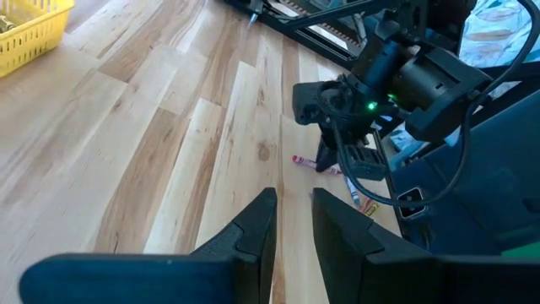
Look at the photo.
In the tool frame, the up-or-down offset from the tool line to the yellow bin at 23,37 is 2.8 inches up.
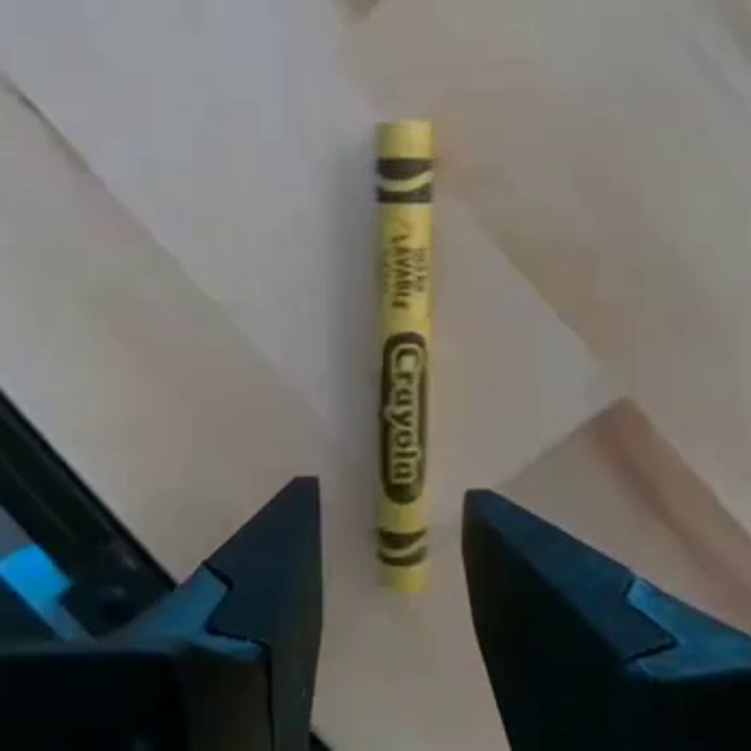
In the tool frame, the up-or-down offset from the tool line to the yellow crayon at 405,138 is 2.1 inches up.
